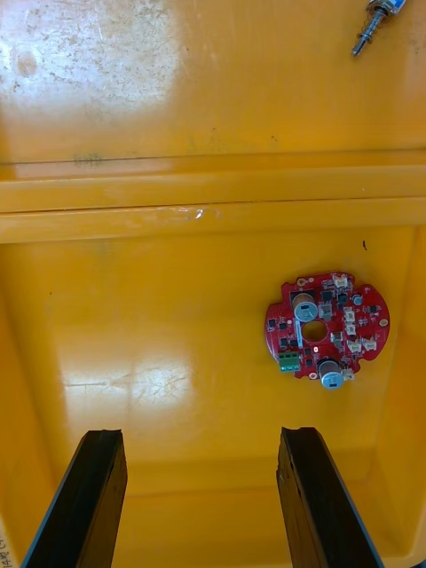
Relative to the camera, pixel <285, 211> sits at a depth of seventeen centimetres.
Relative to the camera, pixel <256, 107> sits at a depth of twenty-two centimetres.
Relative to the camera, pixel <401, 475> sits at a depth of twenty-nine centimetres.
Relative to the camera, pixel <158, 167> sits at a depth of twenty-two centimetres.
